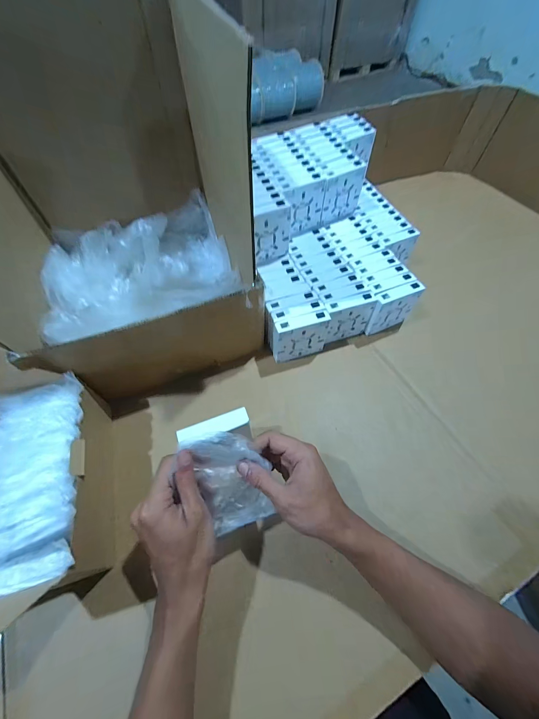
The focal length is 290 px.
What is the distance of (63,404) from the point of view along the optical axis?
34.1 centimetres

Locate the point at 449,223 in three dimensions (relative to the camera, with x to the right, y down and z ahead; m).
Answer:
(0.431, -0.325, 0.693)

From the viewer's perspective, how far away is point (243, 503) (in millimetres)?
313

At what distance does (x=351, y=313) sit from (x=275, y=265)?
0.15m

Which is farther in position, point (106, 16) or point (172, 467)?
point (106, 16)

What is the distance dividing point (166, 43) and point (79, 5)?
3.77 inches

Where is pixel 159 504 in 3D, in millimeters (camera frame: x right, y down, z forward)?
(-101, 133, 265)

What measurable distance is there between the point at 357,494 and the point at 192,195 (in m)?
0.57

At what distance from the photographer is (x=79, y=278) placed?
48.0 cm

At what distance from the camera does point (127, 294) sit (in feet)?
1.61

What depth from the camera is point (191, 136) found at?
18.45 inches

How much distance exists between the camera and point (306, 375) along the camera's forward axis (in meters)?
0.48

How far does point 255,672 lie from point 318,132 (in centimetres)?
81.4

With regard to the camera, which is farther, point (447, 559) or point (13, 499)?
point (447, 559)

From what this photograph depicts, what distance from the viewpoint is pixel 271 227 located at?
1.492ft

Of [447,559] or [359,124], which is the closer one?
[447,559]

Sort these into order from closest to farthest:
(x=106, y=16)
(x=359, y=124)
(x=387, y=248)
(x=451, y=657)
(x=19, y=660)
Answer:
(x=451, y=657) → (x=19, y=660) → (x=106, y=16) → (x=387, y=248) → (x=359, y=124)

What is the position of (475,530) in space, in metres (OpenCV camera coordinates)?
(0.264, 0.218, 0.370)

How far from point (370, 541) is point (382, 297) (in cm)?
34.0

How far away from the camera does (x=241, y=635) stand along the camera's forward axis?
0.31m

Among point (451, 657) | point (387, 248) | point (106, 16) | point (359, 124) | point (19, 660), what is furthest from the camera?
point (359, 124)

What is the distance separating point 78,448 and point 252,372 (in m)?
0.26

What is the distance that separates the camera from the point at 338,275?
489mm
